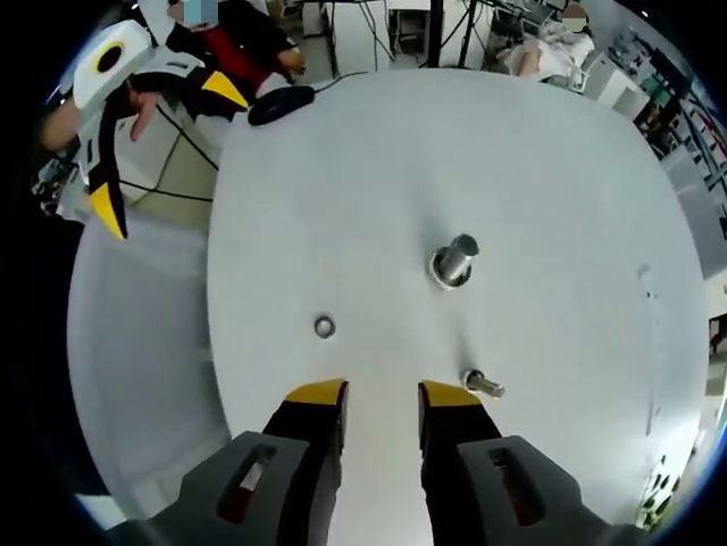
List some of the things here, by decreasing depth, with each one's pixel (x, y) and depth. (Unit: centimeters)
black computer mouse: [278, 102]; 27.4 cm
small metal bolt: [325, 328]; 20.8 cm
large metal bolt: [473, 380]; 17.2 cm

